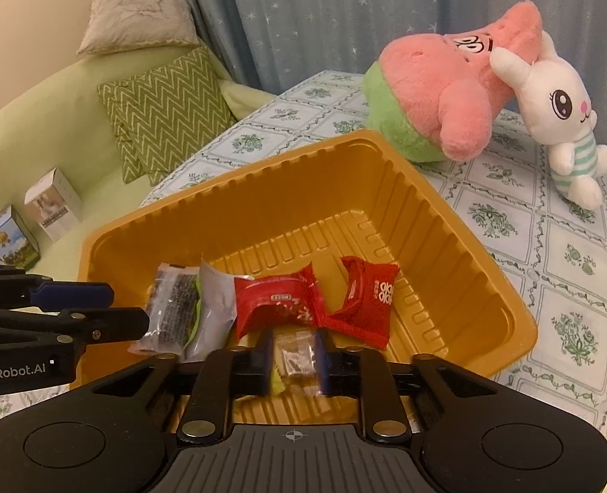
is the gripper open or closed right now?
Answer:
the gripper is open, with a gap between its fingers.
Calculate the distance from the orange plastic tray at (446, 234) to the white rabbit plush at (559, 130). No need to be exact. Reply in plain English.
Answer:
roughly 195 millimeters
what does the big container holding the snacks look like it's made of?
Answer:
molded plastic
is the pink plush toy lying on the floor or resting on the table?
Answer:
resting on the table
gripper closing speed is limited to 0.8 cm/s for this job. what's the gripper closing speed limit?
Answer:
0.8 cm/s
Where along the depth axis is the surface at (240, 270), counting from the camera? No need to be exact. Reply in plain English.
Answer:
It's roughly 272 millimeters from the lens.
